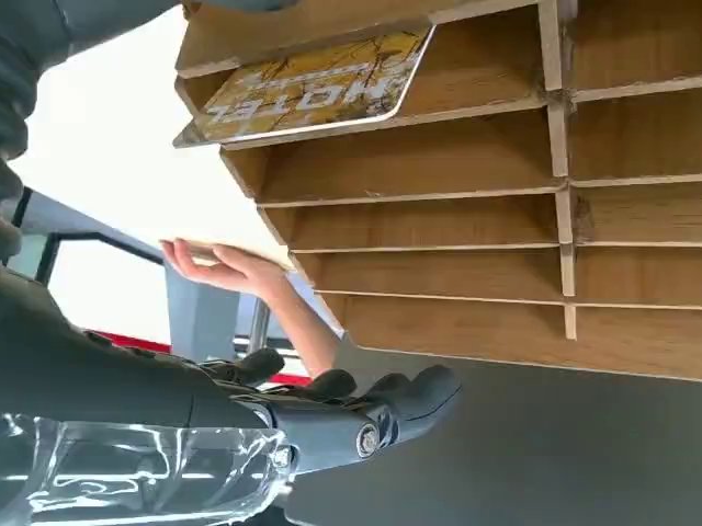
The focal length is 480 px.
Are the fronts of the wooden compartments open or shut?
Open
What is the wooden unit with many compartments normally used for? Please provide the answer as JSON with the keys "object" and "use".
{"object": "wooden unit with compartments", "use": "storing and organising items"}
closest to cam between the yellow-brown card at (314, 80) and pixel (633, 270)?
the yellow-brown card at (314, 80)
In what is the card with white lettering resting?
In a wooden compartment
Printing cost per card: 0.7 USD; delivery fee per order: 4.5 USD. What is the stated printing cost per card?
The stated printing cost is 0.7 USD per card.
